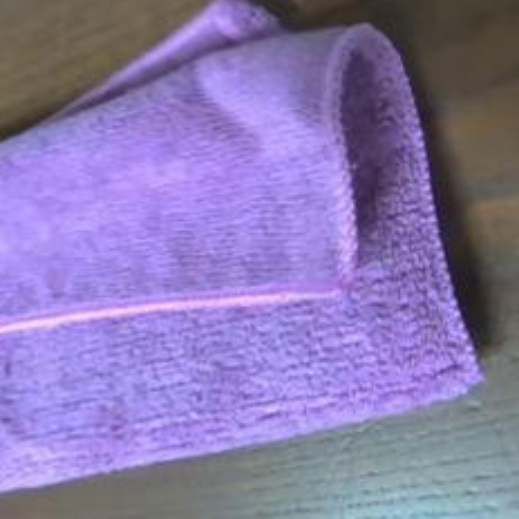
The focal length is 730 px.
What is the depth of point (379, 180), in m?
0.181
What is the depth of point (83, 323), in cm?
22.2
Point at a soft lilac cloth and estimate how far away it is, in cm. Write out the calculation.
Pixel: (146, 289)
Edges: (45, 121), (124, 466)
Apparent size = √((124 - 45)² + (466 - 121)²) = 354 px
True size ≈ 10.6 cm
Depth = focal length · true size / apparent size = 730 · 10.6 / 354 = 21.9 cm
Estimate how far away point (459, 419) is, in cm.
18.2
